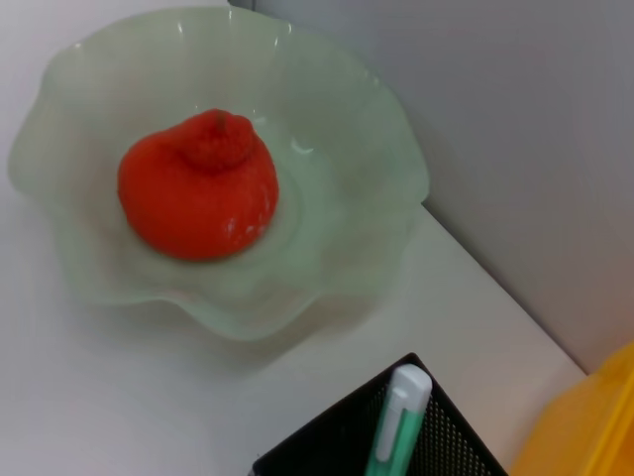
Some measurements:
Is distance camera to the spot at pixel <345, 276> smaller than 500 millimetres? Write 1 for yes and 0 for no.

1

What's the z-distance of the spot at pixel <372, 168> from the camera? Tell me briefly.

368 millimetres from the camera.

How far does the spot at pixel <173, 331> lie from the point of view of this shot? Answer in a sentence.

Its depth is about 323 millimetres.

Give me the depth of the spot at pixel <249, 179>. Answer in a sentence.

The depth is 323 millimetres.

How far is the spot at pixel <497, 109> from where the picture was taken? Tell me briefly.

329 millimetres, roughly.

Estimate depth: the spot at pixel <482, 183>. Answer in a sentence.

It's 361 millimetres away.

